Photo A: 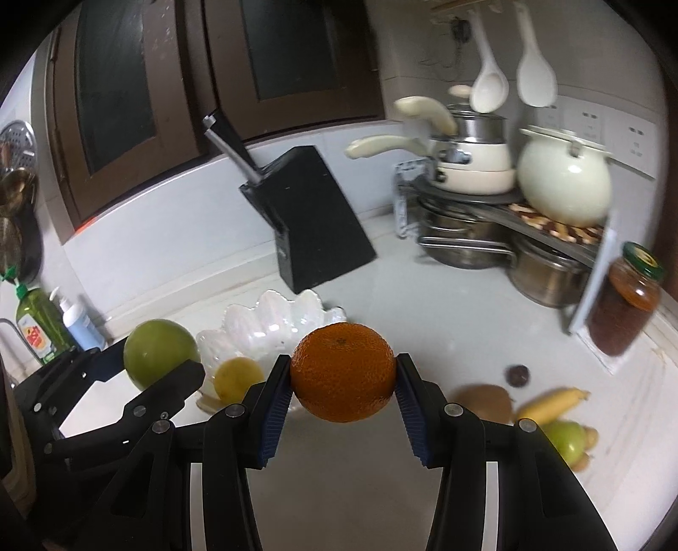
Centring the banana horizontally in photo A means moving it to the left.
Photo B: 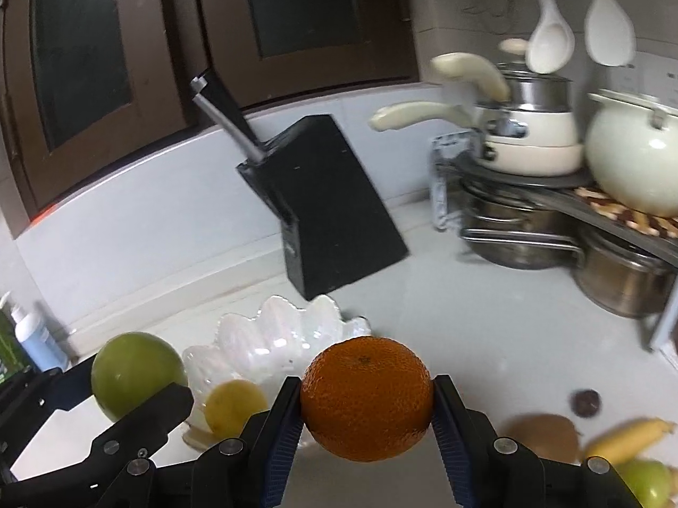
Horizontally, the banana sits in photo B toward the right.
